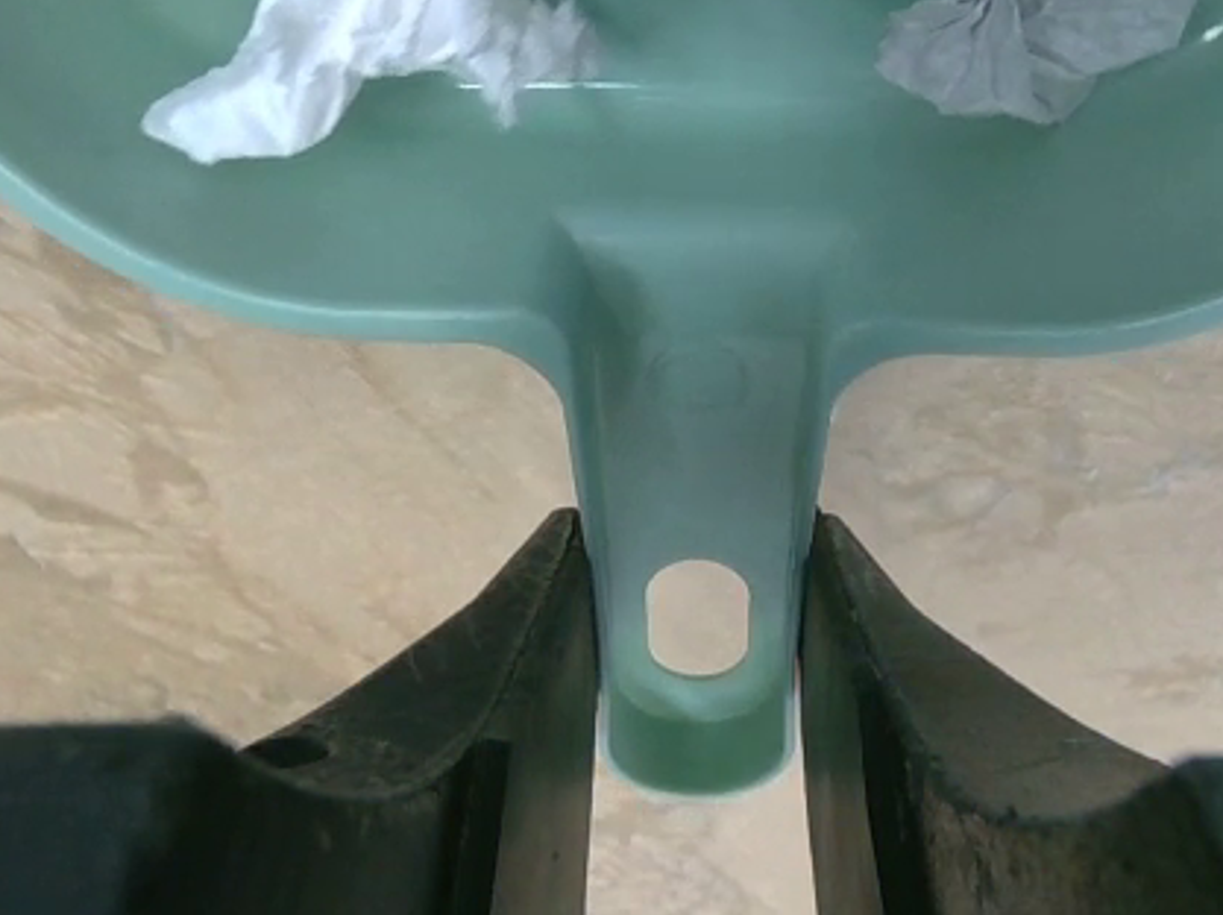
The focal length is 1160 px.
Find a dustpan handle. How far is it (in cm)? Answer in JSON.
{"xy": [699, 397], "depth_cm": 12.1}
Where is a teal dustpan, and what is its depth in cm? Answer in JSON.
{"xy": [725, 227], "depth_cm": 11.4}
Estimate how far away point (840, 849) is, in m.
0.093
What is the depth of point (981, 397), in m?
0.168
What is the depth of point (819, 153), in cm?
12.0
